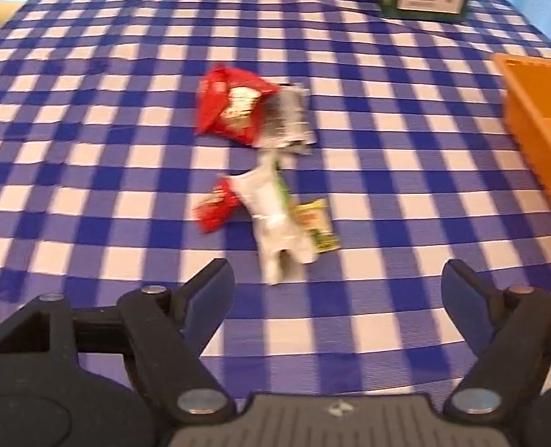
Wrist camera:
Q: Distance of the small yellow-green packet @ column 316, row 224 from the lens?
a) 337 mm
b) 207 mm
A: a) 337 mm
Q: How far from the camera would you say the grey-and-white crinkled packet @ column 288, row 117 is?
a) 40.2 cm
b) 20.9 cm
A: a) 40.2 cm
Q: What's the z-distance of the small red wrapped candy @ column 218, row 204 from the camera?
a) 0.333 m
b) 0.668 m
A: a) 0.333 m
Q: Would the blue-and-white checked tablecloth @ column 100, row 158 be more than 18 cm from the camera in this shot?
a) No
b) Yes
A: b) Yes
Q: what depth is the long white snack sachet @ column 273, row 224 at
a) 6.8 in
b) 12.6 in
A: b) 12.6 in
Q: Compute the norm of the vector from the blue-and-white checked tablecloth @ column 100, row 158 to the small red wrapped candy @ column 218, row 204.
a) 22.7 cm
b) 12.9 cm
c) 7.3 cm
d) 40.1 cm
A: b) 12.9 cm
